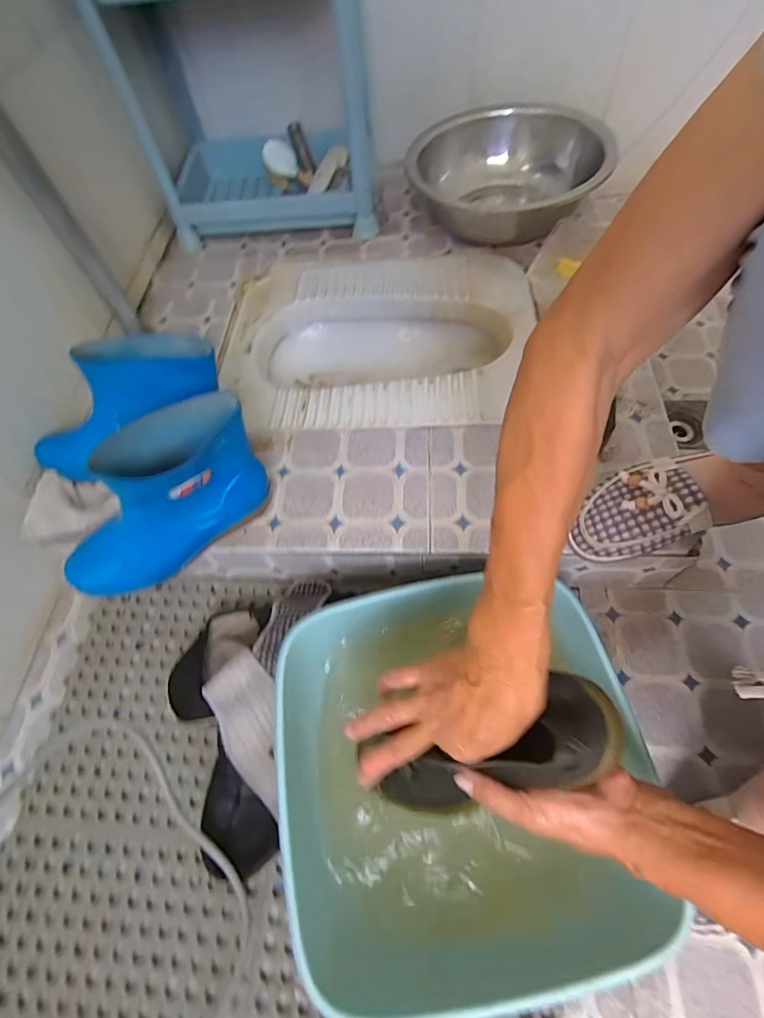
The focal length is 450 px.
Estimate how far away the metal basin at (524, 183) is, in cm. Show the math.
Endpoints: (406, 178), (617, 157)
Physical size ≈ 36.4 cm
Size in pixels = sqrt((617 - 406)^2 + (178 - 157)^2) = 212 px
Distance = focal length * physical size / size in pixels = 450 * 36.4 / 212 = 77.3 cm
